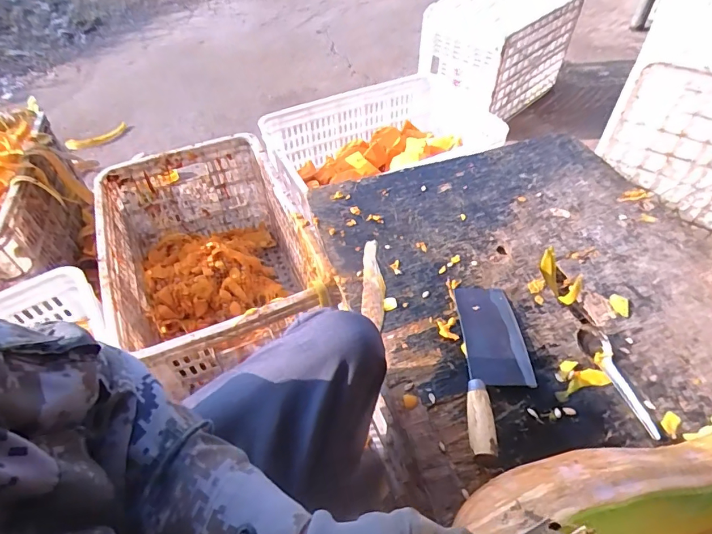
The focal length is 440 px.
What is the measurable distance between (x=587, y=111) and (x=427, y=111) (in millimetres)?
773

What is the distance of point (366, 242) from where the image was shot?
0.780 meters

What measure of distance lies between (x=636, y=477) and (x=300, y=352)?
324mm

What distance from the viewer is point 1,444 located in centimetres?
23.7

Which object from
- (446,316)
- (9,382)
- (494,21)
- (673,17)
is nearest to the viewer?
(9,382)

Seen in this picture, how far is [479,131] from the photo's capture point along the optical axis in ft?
4.614

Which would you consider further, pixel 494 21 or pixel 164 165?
pixel 494 21

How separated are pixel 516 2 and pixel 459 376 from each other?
4.482 feet

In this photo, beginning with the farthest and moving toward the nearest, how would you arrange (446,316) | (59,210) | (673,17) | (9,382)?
1. (59,210)
2. (673,17)
3. (446,316)
4. (9,382)

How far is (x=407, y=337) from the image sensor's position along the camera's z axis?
0.652 metres

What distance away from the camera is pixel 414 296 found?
705 mm

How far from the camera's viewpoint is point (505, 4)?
4.728ft

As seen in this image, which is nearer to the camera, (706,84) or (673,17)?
(706,84)

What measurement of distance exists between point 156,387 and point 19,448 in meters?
0.135

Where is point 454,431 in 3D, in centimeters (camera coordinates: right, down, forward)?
(12.5, 20.8, 55.4)

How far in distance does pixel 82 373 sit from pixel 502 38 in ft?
4.929

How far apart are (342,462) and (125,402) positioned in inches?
9.94

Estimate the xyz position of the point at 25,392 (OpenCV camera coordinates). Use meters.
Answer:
(-0.207, 0.078, 0.274)

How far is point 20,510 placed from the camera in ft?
0.857

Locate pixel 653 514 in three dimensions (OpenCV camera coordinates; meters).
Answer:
(0.242, 0.202, 0.357)

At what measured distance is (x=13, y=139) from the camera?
3.545ft

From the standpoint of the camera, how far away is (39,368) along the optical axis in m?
0.294
